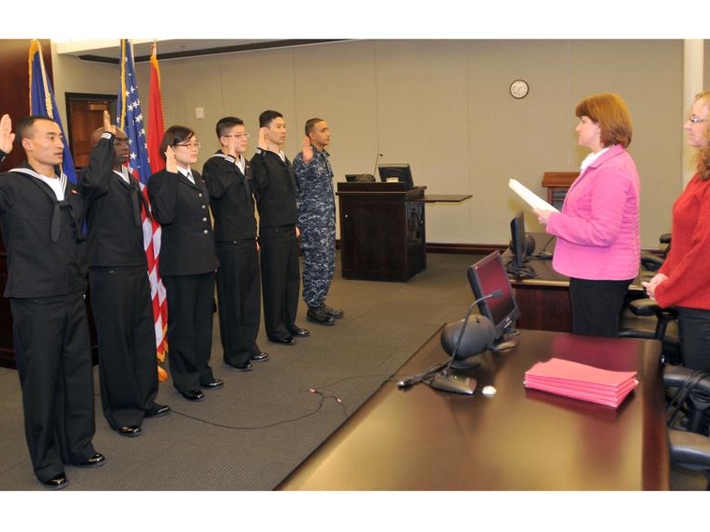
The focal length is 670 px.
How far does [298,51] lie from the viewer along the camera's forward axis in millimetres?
9324

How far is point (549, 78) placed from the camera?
8.10 m

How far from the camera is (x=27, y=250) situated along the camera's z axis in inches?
110

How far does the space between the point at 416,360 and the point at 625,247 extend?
1.06m

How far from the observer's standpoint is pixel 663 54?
754cm

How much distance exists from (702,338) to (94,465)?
260 cm

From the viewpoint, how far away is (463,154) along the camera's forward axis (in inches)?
340

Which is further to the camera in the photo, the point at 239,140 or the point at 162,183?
the point at 239,140

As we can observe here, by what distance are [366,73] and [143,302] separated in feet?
20.6

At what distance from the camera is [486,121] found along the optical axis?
846cm

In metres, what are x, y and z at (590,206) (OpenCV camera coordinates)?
(0.95, -0.24, 2.70)

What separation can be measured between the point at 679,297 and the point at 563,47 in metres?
6.37

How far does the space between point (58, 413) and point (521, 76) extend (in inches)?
271

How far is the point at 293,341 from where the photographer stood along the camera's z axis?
502 cm

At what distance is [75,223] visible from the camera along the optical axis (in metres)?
2.92

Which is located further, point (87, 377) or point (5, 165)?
point (5, 165)

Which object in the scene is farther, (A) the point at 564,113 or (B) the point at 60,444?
(A) the point at 564,113

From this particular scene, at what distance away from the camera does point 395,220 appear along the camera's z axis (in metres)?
7.12

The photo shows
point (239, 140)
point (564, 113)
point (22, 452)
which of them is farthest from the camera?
point (564, 113)

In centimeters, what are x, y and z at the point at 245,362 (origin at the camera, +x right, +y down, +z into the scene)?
(-72, 63, 443)

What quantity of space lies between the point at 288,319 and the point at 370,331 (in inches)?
27.1

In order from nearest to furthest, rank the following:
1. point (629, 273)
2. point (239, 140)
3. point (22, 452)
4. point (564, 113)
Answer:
1. point (629, 273)
2. point (22, 452)
3. point (239, 140)
4. point (564, 113)

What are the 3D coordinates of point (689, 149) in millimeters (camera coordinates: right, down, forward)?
(3053, -1065, 6101)
